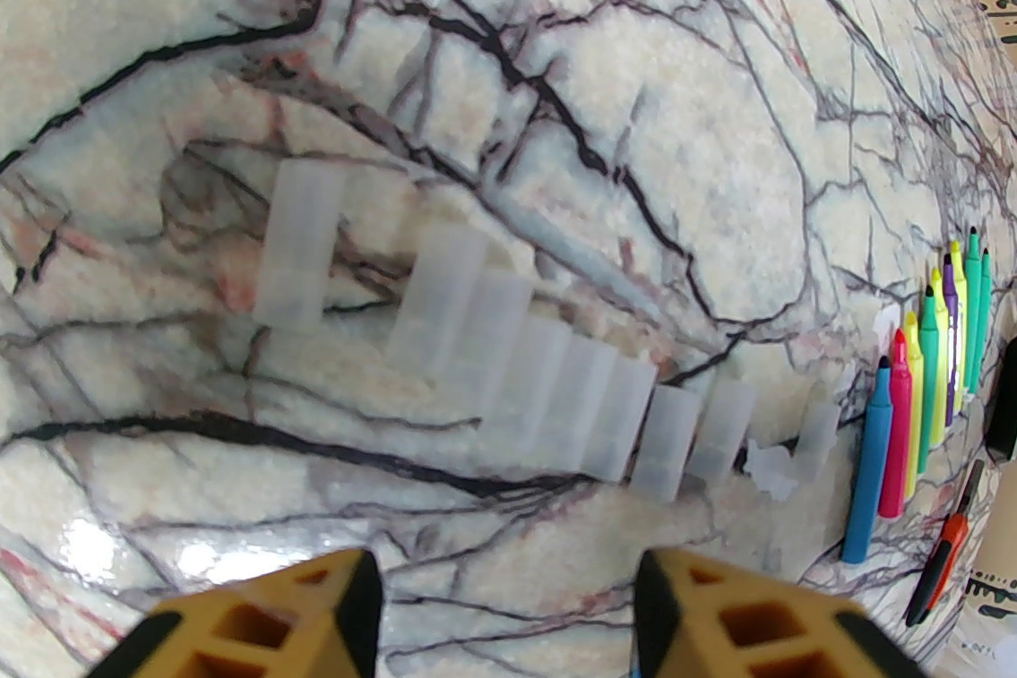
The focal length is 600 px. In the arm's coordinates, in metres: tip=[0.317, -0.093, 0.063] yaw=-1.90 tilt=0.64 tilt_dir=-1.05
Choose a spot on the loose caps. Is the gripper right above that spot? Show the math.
Loose caps: at (564, 388)
Spot straight below the gripper: (377, 461)
Offset right in the picture ~ 0.052 m
Offset up in the picture ~ 0.015 m
Picture right, in the arm's axes = (cos(yaw), sin(yaw)) = (cos(-1.90), sin(-1.90)) = (-0.323, -0.946)
Picture up, in the arm's axes = (-sin(yaw), cos(yaw)) = (0.946, -0.323)
Move = offset right * picture right + offset up * picture up = 0.052 * (-0.323, -0.946) + 0.015 * (0.946, -0.323) = (-0.003, -0.054) m
Target = tip + move = (0.317, -0.093) + (-0.003, -0.054) = (0.314, -0.147) m
Distance to move = sqrt((-0.003)**2 + (-0.054)**2) = 0.054 m
Lined up (within 0.02 m)? 0.054 >= 0.02, so no
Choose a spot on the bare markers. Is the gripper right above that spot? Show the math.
Bare markers: at (919, 395)
Spot straight below the gripper: (377, 461)
Offset right in the picture ~ 0.294 m
Offset up in the picture ~ -0.021 m, ignoring height (the point only appears above the landing spot because of the viewpoint)
Picture right, in the arm's axes = (cos(yaw), sin(yaw)) = (cos(-1.90), sin(-1.90)) = (-0.323, -0.946)
Picture up, in the arm's axes = (-sin(yaw), cos(yaw)) = (0.946, -0.323)
Move = offset right * picture right + offset up * picture up = 0.294 * (-0.323, -0.946) + (-0.021) * (0.946, -0.323) = (-0.115, -0.271) m
Target = tip + move = (0.317, -0.093) + (-0.115, -0.271) = (0.202, -0.364) m
Distance to move = sqrt((-0.115)**2 + (-0.271)**2) = 0.294 m
Lined up (within 0.02 m)? 0.294 >= 0.02, so no
